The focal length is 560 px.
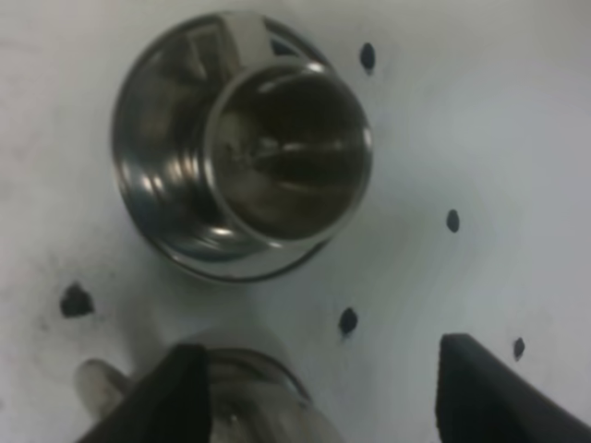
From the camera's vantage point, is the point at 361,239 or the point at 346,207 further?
the point at 361,239

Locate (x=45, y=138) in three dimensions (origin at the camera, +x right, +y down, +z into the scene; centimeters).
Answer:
(-7.5, -2.5, 16.9)

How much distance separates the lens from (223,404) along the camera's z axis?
192mm

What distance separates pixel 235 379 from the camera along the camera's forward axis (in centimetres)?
20.5

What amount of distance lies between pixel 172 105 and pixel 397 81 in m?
0.097

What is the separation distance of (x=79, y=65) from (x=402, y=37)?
0.418ft

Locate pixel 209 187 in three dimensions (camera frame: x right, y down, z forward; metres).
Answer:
(-0.025, -0.010, 0.157)

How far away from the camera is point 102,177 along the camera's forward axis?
0.178m

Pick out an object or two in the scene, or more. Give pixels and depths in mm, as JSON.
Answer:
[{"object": "teapot", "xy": [254, 401], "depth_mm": 193}]

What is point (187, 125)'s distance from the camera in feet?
0.618

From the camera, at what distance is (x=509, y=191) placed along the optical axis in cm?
27.3

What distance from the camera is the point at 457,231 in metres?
0.259

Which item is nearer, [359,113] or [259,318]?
[359,113]

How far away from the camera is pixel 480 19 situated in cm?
25.2

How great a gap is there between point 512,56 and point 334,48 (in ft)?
0.325

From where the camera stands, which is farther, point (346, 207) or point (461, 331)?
point (461, 331)

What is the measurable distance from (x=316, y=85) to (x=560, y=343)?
220 millimetres

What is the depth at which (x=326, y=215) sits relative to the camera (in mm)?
184
